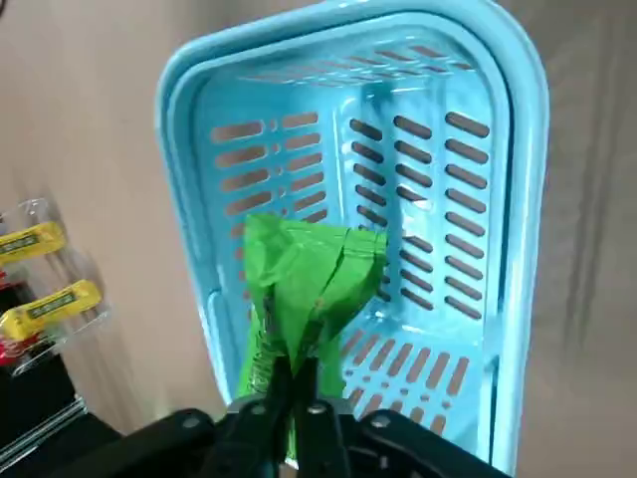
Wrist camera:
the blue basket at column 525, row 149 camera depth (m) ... 0.147
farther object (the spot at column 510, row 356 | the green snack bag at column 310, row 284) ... spot at column 510, row 356
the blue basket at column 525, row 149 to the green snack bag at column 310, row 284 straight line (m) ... 0.097
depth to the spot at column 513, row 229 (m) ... 0.160
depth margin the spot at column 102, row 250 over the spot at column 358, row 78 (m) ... 0.479
